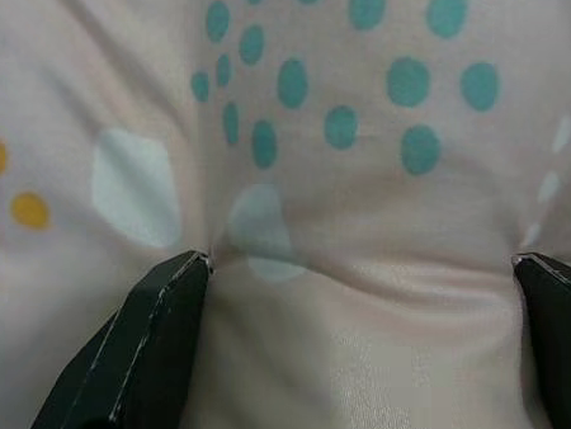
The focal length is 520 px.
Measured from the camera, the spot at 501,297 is 9 centimetres away.
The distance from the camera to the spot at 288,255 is 9 centimetres.
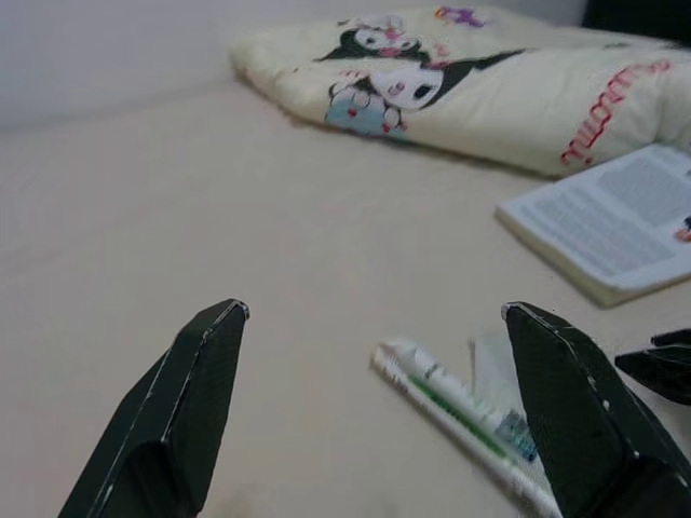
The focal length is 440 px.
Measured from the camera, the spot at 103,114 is 77 centimetres away.
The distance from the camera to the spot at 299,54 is 80 centimetres.
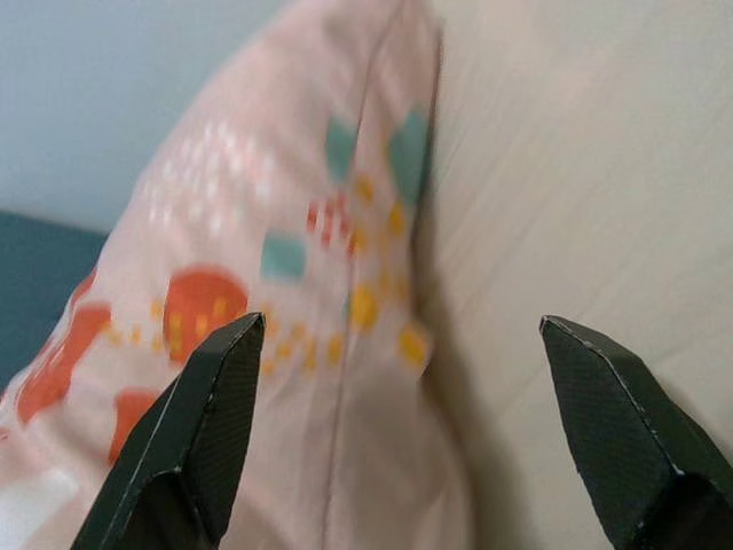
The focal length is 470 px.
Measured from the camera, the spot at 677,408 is 8 centimetres away.
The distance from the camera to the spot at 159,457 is 7 centimetres.
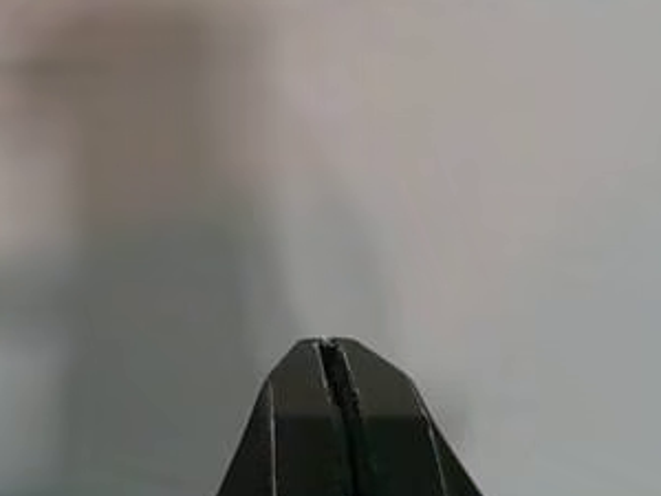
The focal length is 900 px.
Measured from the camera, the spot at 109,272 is 22 centimetres away.
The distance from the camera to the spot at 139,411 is 22 centimetres.
